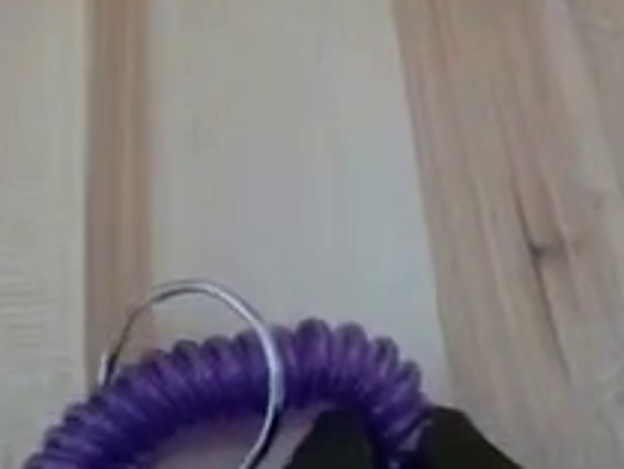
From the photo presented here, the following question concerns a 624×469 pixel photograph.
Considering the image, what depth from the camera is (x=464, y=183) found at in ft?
0.370

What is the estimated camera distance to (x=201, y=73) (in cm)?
11.9

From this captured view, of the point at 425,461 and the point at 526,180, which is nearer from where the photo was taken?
the point at 425,461

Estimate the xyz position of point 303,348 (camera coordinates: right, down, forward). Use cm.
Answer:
(-0.1, 1.2, 10.1)

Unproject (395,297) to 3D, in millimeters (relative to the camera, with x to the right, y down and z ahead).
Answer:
(9, 7, 108)

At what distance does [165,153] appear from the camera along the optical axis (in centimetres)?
11.5

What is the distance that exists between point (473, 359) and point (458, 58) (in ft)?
0.124

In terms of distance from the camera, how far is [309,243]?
0.110 meters

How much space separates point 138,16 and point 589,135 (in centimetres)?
5.7

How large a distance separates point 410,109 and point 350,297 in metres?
0.025

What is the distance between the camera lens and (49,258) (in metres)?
0.110

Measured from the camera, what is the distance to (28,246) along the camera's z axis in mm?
111

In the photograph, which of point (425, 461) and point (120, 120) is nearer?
point (425, 461)

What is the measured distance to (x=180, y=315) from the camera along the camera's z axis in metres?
0.107

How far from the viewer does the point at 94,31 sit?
12.2cm

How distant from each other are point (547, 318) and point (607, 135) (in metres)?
0.024

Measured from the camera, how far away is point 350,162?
0.114m

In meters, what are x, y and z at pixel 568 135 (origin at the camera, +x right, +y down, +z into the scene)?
(0.030, -0.011, 0.115)
